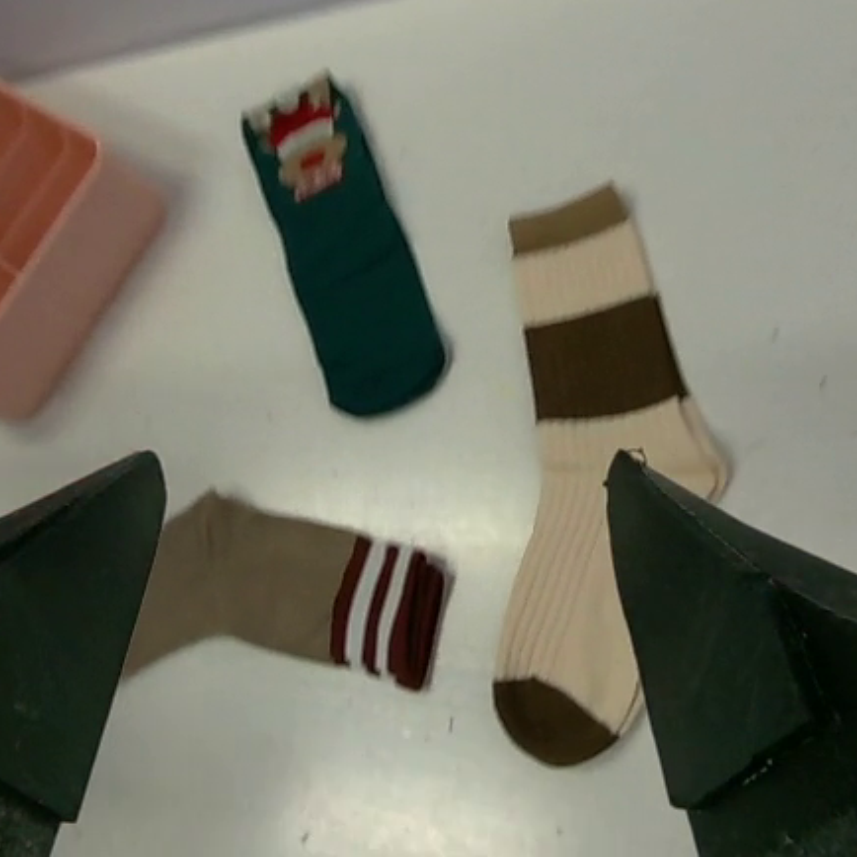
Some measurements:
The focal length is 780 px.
Prompt: If the image were flipped left-to-right, on which side of the red-and-white striped cuff would the tan sock at [611, 391] be, left or right?
Response: Left

Prompt: Moving rightward in the image from the red-and-white striped cuff, is the gripper heading away from or toward the tan sock at [611, 391]?
Response: Toward

